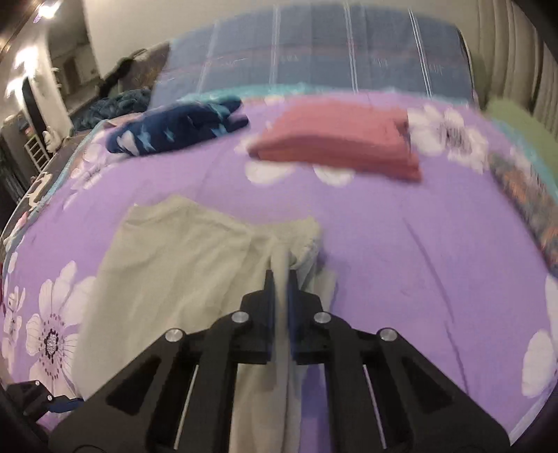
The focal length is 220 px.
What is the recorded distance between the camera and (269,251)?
148mm

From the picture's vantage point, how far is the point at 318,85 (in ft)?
2.221

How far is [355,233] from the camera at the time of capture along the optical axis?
165mm

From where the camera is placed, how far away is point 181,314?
12.9 cm

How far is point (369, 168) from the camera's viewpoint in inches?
8.49

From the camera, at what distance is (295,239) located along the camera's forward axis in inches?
6.07

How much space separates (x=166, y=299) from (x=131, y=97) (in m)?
1.238

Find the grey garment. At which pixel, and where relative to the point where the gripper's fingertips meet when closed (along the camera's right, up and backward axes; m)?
(167,265), offset (-0.097, -0.002, -0.035)

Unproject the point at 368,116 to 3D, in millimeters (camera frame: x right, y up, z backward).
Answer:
(142, 167, -290)

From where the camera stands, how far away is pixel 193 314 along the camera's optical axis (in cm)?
12.8

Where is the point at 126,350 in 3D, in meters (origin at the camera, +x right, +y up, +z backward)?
(-0.120, -0.102, -0.112)

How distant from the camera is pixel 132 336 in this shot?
12.0cm

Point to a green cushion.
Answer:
(513, 118)

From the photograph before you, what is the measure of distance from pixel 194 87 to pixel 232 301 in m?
0.940

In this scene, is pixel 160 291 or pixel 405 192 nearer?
pixel 160 291

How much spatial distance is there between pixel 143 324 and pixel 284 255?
12.4 centimetres

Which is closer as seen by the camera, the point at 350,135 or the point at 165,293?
the point at 165,293

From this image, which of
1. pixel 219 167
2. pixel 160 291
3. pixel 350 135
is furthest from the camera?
pixel 219 167

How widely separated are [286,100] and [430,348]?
2.267ft
